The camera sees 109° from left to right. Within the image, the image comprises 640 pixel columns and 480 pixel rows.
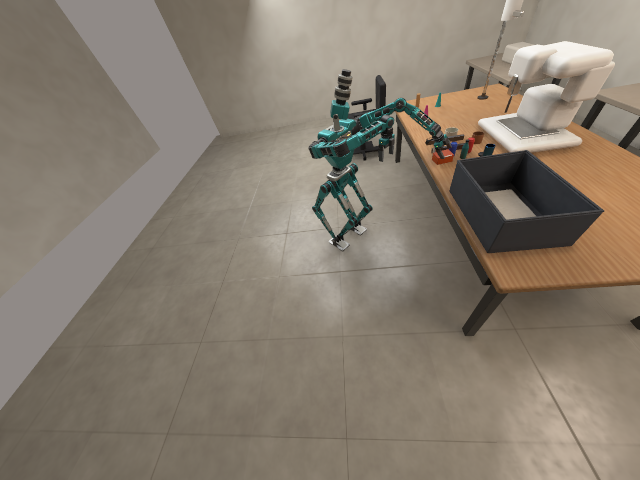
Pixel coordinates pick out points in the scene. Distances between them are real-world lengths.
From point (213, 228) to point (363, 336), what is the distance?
7.566ft

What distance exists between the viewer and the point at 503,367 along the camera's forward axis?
1.45 meters

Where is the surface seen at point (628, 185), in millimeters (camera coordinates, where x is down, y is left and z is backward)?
(-311, -1761, -1306)

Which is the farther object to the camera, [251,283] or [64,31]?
[64,31]

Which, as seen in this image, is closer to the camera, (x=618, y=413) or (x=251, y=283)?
(x=618, y=413)

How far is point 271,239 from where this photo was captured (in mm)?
2647

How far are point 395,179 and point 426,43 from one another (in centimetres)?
293.9

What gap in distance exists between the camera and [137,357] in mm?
1951

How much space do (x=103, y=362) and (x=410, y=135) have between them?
3.43 metres

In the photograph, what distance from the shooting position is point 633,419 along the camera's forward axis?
1.20 metres

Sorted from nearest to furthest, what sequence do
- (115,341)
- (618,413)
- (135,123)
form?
(618,413) → (115,341) → (135,123)

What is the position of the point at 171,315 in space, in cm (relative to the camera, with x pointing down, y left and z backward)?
(71.9, 141.5, -218.1)

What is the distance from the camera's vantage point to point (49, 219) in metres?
3.36

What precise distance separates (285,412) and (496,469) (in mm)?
1177

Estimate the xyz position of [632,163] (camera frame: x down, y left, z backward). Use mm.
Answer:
(-473, -1932, -1415)

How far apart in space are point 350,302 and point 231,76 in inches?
190.75

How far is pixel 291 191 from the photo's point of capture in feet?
10.66

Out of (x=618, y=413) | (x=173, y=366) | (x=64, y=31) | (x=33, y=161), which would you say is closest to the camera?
(x=618, y=413)

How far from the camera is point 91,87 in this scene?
411.9 cm

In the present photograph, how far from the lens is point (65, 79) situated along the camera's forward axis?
3.74 meters

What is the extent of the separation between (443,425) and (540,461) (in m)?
0.44

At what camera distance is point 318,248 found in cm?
242.1

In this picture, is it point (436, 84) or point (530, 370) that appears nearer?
point (530, 370)
